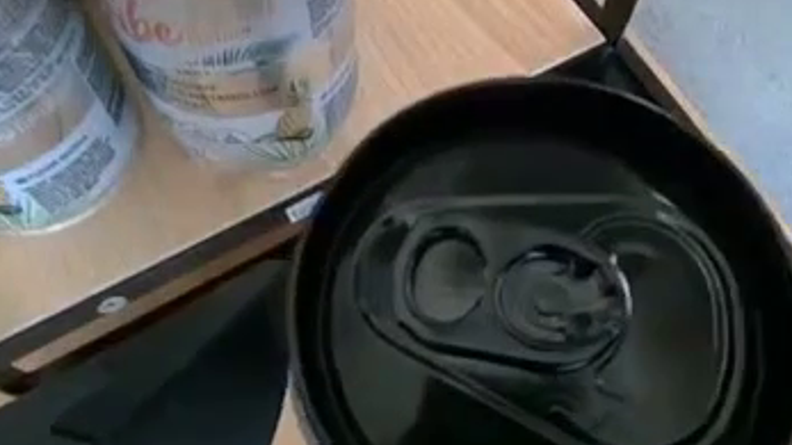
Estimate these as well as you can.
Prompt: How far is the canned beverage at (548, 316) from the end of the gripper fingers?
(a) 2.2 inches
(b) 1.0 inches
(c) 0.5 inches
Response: c

